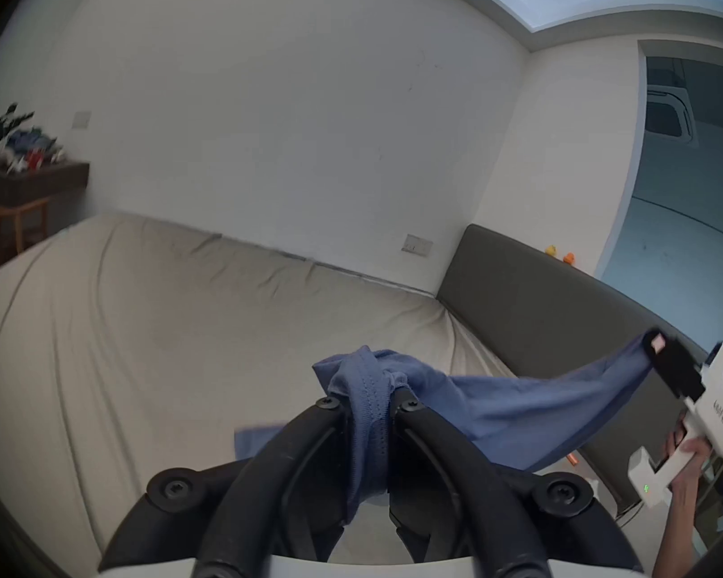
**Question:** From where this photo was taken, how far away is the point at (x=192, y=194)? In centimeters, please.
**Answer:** 102.3

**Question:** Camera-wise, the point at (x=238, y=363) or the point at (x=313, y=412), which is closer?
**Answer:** point at (x=313, y=412)

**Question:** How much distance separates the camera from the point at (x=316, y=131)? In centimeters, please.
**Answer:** 103.7

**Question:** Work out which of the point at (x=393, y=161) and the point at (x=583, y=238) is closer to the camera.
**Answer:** point at (x=583, y=238)

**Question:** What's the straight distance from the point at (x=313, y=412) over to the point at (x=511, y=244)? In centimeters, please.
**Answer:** 121.0

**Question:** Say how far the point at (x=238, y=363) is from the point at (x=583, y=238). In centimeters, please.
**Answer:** 123.9

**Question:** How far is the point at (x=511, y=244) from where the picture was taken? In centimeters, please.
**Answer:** 103.4

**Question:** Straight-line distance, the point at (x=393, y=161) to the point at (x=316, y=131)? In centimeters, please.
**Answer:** 41.1

